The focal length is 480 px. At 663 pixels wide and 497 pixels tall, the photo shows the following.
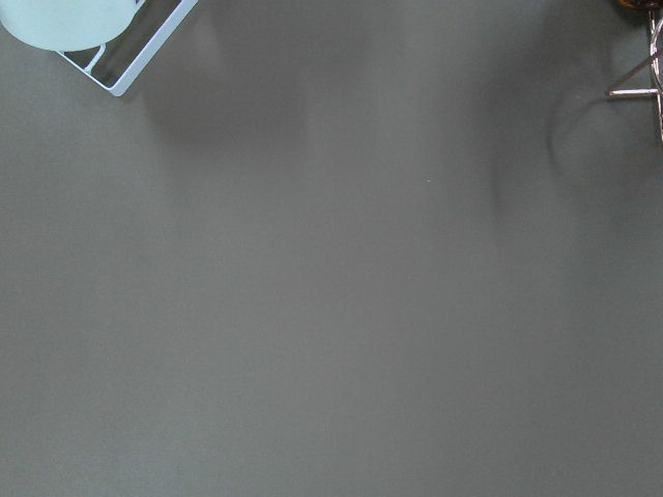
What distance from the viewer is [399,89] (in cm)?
36.0

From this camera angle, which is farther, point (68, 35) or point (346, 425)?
point (346, 425)

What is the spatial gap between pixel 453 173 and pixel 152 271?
0.766 feet

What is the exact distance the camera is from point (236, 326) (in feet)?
1.159

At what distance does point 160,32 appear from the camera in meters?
0.357

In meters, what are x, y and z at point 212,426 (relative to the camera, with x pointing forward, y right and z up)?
(0.350, -0.086, -0.127)

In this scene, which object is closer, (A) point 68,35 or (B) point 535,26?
(A) point 68,35

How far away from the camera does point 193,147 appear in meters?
0.360

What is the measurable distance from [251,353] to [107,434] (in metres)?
0.120

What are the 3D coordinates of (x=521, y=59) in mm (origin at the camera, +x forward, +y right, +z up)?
(360, 142, 144)

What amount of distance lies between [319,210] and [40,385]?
24.2 cm

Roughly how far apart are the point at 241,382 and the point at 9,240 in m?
0.203

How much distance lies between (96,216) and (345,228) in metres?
0.185

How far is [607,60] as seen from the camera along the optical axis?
359mm

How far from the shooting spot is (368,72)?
36.1 centimetres

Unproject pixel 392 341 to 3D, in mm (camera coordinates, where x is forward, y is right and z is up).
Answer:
(351, 44, -66)

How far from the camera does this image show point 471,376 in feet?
1.146

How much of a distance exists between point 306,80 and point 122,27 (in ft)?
0.428

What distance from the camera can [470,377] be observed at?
34.9 cm

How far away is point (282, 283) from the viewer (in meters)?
0.354
